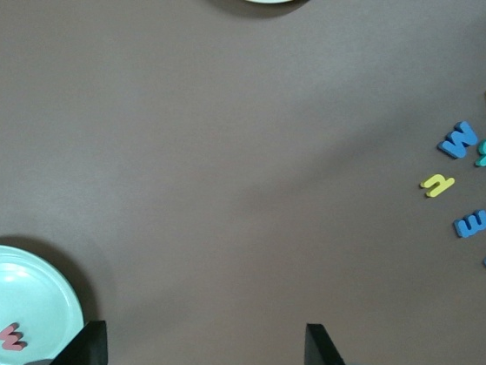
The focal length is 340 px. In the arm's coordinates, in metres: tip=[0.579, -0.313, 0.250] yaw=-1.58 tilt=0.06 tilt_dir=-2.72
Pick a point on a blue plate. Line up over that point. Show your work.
Blue plate: at (2, 287)
Where the gripper would land: (214, 233)
Error right in the picture ≈ -0.265 m
Error up in the picture ≈ -0.061 m
Picture right, in the arm's axes = (cos(yaw), sin(yaw)) = (cos(-1.58), sin(-1.58)) = (-0.009, -1.000)
Picture up, in the arm's axes = (-sin(yaw), cos(yaw)) = (1.000, -0.009)
Move = error right × picture right + error up × picture up = -0.265 × (-0.009, -1.000) + (-0.061) × (1.000, -0.009) = (-0.059, 0.266) m
Goal = tip + move = (0.579, -0.313) + (-0.059, 0.266) = (0.520, -0.047) m
Length of the move = √((-0.059)² + 0.266²) = 0.272 m
Lined up before moving (within 0.02 m)? 0.272 ≥ 0.02, so no
